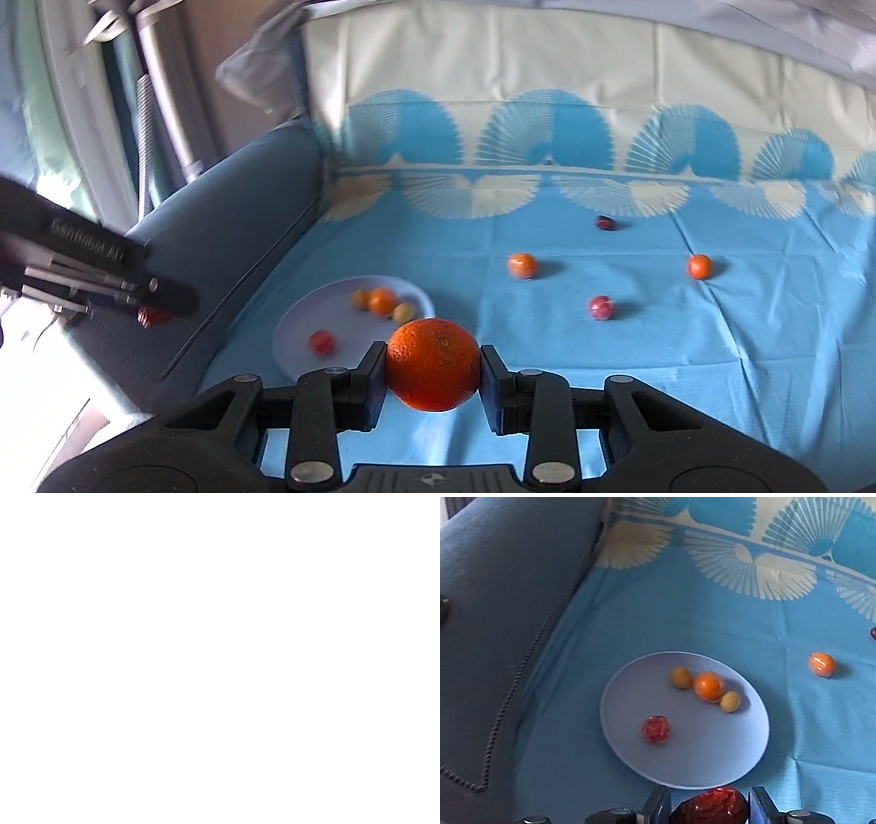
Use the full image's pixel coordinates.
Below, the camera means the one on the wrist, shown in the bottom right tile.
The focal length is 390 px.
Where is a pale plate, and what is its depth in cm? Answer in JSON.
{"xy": [717, 758], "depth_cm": 43.7}
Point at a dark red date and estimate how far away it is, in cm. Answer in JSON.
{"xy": [708, 815], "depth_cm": 13.6}
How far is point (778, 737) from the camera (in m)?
0.483
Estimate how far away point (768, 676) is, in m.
0.554
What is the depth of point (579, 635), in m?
0.522
